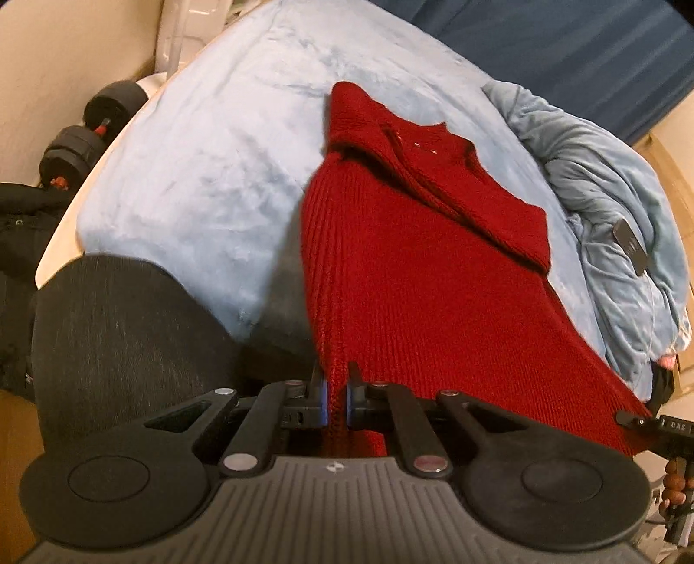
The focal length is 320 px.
Which of pixel column 178, row 423 or pixel column 204, row 169 is the shorter distance from the camera?
1) pixel column 204, row 169 2) pixel column 178, row 423
2
Guess how far pixel column 228, row 130 is from the lens.
1) 17.8 centimeters 2) 4.6 centimeters 3) 9.1 centimeters 4) 34.8 centimeters
4
Tell me how far into the scene pixel column 322, row 177 sits, measured from the camera.
1) 60.7 centimeters 2) 112.4 centimeters 3) 32.8 centimeters
3
Not the pixel distance, the real one: how far is pixel column 178, row 423 from pixel column 414, row 213?
1) 50.5 centimeters 2) 33.5 centimeters 3) 22.2 centimeters
2
How far away from the viewer does pixel column 548, row 211 sit?
1) 149.6 centimeters 2) 72.8 centimeters
2
depth of pixel column 473, row 216
1) 24.4 centimeters 2) 37.7 centimeters
2
